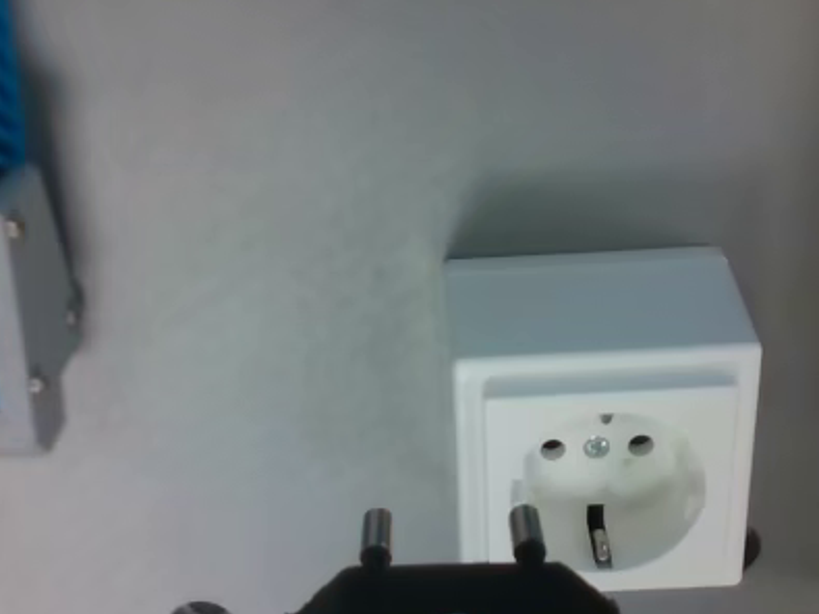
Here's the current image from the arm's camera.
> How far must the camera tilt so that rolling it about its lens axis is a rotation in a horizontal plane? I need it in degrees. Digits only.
27
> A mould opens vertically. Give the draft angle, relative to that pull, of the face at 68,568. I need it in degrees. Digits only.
90
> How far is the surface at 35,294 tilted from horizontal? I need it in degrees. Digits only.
90
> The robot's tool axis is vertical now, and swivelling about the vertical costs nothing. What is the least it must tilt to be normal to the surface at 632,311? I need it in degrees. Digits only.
87
